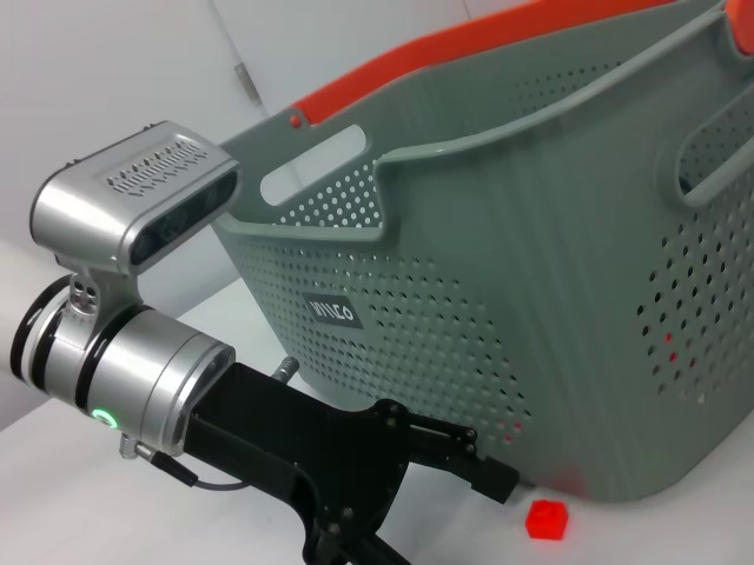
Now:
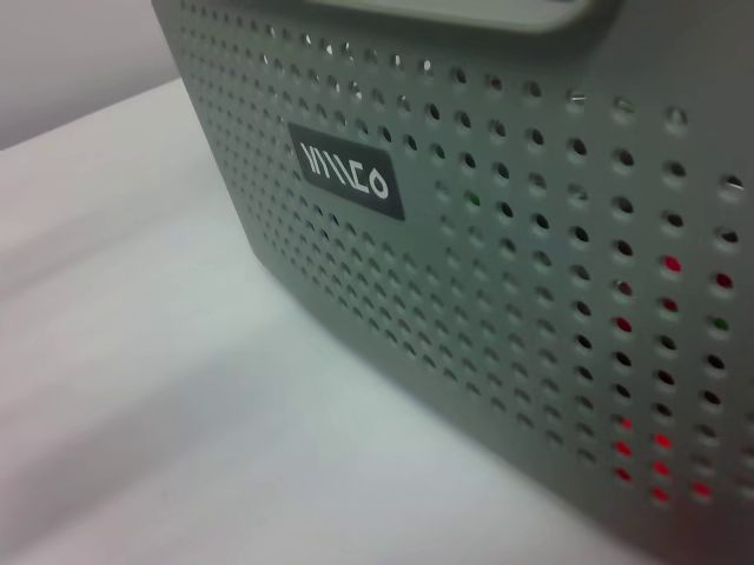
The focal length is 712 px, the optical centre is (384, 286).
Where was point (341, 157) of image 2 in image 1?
[328, 304]
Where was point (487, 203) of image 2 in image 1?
[390, 309]
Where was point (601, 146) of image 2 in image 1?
[415, 276]
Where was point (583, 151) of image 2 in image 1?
[411, 279]
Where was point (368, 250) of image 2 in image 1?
[353, 350]
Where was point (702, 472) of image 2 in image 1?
[511, 414]
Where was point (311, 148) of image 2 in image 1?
[315, 303]
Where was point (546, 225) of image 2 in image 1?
[413, 313]
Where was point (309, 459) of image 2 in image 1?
hidden
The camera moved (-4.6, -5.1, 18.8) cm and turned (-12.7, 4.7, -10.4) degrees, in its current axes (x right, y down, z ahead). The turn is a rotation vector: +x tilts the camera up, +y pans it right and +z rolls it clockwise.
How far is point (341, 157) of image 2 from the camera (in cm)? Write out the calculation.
Match in image 1: (328, 304)
Lens distortion: small
With the camera's turn undone = (328, 304) rotated by (12.7, -4.7, 10.4) degrees = (279, 128)
Disparity in x = 279 - 341 = -62 px
Pixels from centre = 279 - 384 = -105 px
Depth = (focal length · move right - pixels from centre · move ahead) / disparity = (712 · (-4.6) - (-105) · 18.8) / (-62) = (-3275.2 - (-1974)) / (-62) = -1301.2 / (-62) = 21.0 cm
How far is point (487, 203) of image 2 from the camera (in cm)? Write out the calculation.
Match in image 1: (390, 309)
Lens distortion: small
With the camera's turn undone = (390, 309) rotated by (12.7, -4.7, 10.4) degrees = (341, 146)
Disparity in x = 341 - 487 = -146 px
Pixels from centre = 341 - 384 = -43 px
Depth = (focal length · move right - pixels from centre · move ahead) / disparity = (712 · (-4.6) - (-43) · 18.8) / (-146) = (-3275.2 - (-808.4)) / (-146) = -2466.8 / (-146) = 16.9 cm
